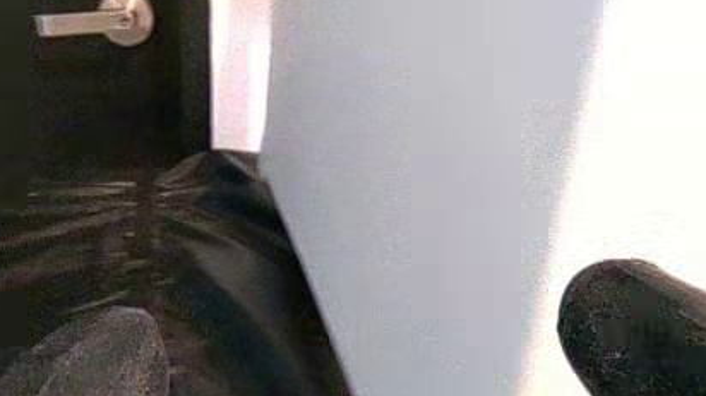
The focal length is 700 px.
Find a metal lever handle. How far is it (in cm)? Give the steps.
Pixel: (96, 19)
Edge pixels: (35, 18), (153, 18)
Size in pixels = 153 - 35 = 118 px
True size: about 13.2 cm
Depth = focal length * true size / size in pixels = 700 * 13.2 / 118 = 78.3 cm
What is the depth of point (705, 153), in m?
0.14
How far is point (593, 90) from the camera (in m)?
0.14
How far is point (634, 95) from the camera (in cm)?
13.8
